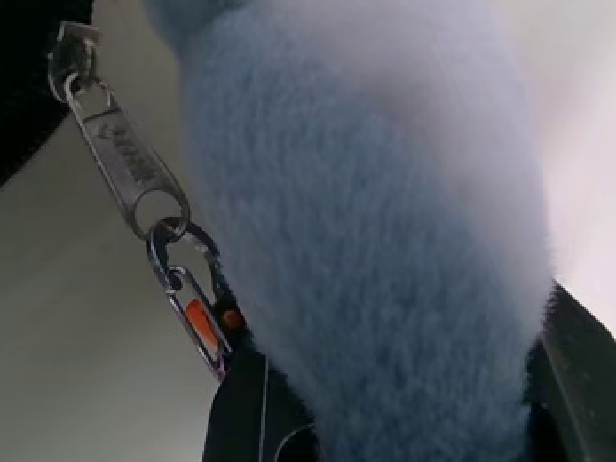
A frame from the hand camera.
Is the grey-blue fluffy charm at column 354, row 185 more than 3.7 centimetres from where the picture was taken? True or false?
True.
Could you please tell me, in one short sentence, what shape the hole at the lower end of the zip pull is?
The hole is round.
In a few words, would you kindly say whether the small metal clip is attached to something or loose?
Attached to the zip pull
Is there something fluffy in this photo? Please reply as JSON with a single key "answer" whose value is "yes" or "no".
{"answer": "yes"}
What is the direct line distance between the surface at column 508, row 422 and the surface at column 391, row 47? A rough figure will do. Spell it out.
Four centimetres.
